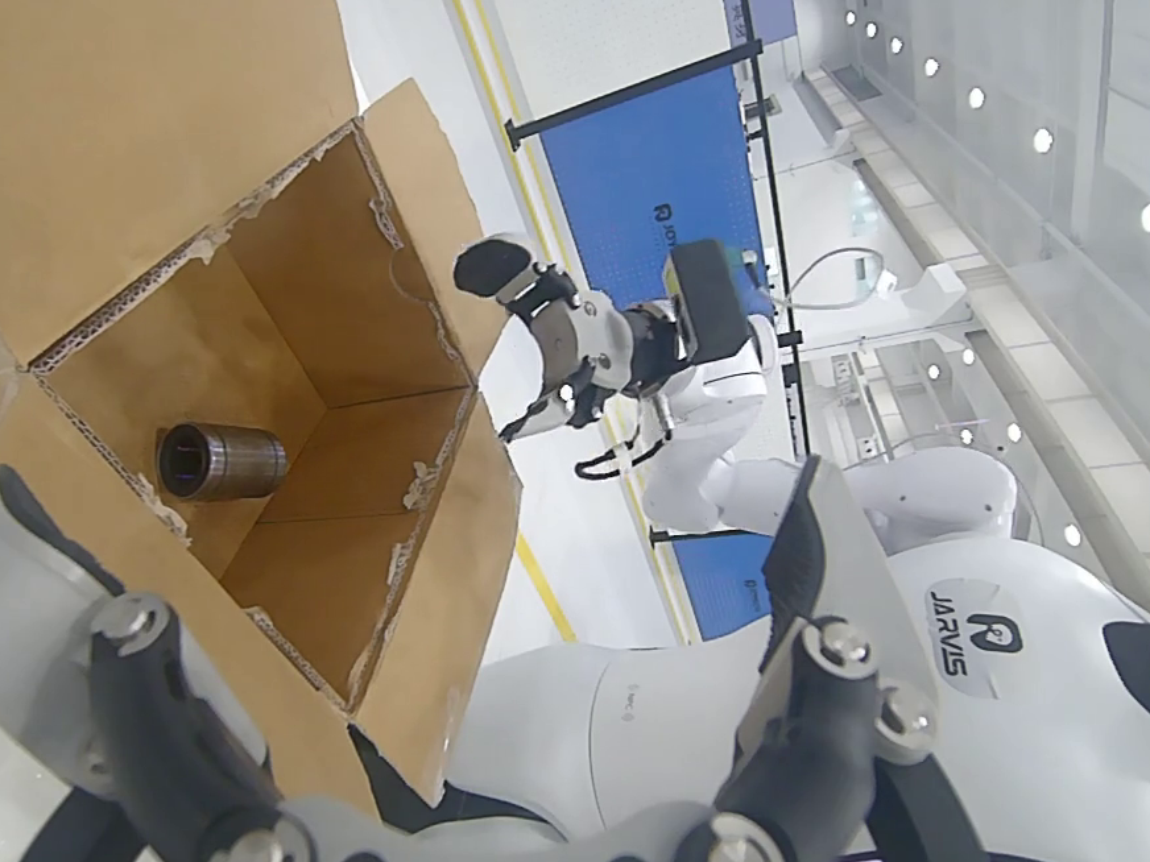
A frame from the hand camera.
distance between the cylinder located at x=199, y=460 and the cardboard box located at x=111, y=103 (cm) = 25
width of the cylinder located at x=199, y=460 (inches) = 2
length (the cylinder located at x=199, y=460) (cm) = 8
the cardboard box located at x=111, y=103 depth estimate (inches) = 8
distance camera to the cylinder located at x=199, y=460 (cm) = 41
